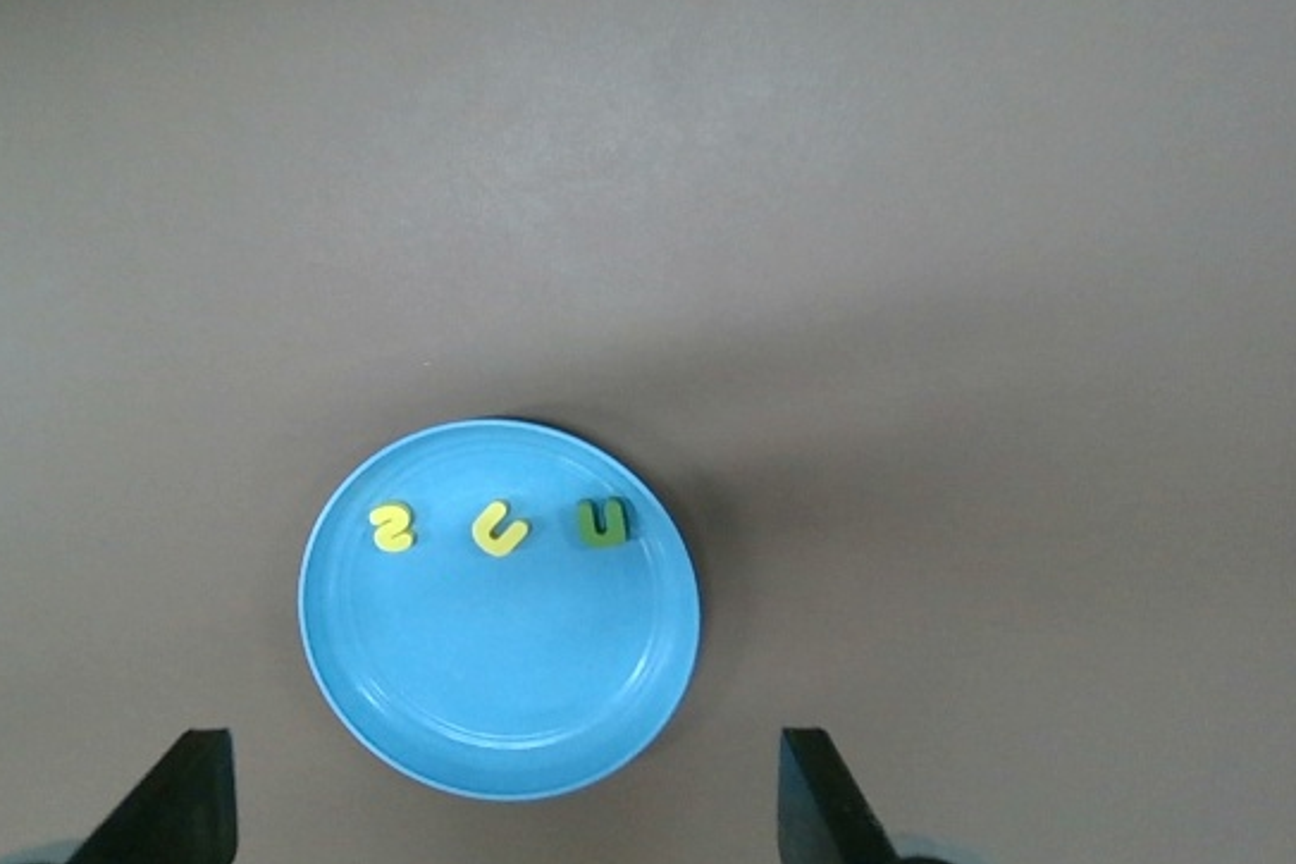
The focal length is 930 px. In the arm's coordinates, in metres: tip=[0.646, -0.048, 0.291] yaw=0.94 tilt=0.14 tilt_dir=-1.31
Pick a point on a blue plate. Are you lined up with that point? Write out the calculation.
Blue plate: pixel (504, 652)
Going straight down, the gripper lands at: (599, 408)
Gap right in the picture ~ -0.050 m
Gap up in the picture ~ -0.127 m
Picture right, in the arm's axes = (cos(yaw), sin(yaw)) = (cos(0.94), sin(0.94)) = (0.590, 0.808)
Picture up, in the arm's axes = (-sin(yaw), cos(yaw)) = (-0.808, 0.590)
Move = gap right * picture right + gap up * picture up = -0.050 * (0.590, 0.808) + (-0.127) * (-0.808, 0.590) = (0.073, -0.115) m
Target = tip + move = (0.646, -0.048) + (0.073, -0.115) = (0.719, -0.163) m
Length of the move = sqrt(0.073**2 + (-0.115)**2) = 0.136 m
Lined up (within 0.02 m)? 0.136 >= 0.02, so no
